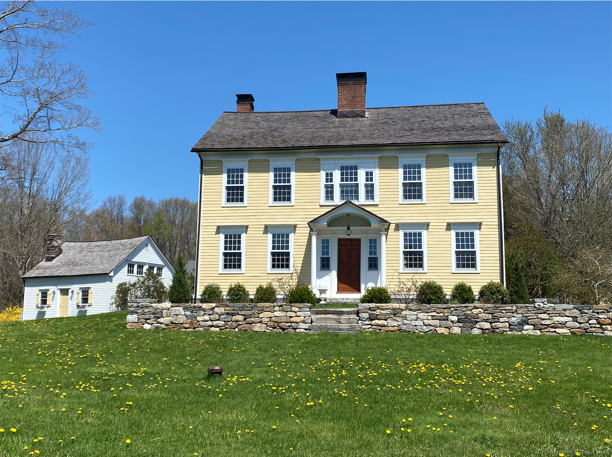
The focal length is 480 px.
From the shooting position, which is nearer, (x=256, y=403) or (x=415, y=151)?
(x=256, y=403)

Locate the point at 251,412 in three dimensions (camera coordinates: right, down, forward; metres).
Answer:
(-0.74, 2.54, 6.61)

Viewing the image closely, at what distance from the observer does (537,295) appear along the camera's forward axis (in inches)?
741

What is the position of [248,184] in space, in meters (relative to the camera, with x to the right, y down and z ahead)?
(-2.32, -1.76, 19.25)

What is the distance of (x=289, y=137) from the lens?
1984 cm

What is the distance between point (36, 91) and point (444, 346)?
1430cm

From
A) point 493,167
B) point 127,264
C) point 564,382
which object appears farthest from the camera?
point 127,264

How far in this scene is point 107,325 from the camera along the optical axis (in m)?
15.3

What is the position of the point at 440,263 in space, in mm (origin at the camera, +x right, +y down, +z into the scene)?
(5014, 1305, 17938)

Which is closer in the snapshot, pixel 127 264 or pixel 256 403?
pixel 256 403

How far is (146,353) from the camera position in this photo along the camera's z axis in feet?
37.3

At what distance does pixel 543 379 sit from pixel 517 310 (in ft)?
17.9

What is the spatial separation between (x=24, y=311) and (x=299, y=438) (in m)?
29.0

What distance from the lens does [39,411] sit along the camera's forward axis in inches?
251

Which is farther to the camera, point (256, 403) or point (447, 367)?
point (447, 367)

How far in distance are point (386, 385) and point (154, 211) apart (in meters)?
51.7

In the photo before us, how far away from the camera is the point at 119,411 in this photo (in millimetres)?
6598

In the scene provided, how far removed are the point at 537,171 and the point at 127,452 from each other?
30.8 meters

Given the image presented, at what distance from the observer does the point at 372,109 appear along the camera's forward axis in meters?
22.0

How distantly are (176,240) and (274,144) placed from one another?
3593 centimetres

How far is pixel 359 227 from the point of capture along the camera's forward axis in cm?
1817

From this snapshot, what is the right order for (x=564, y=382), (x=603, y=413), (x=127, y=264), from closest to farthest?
(x=603, y=413), (x=564, y=382), (x=127, y=264)

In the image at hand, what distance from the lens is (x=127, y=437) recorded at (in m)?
5.48
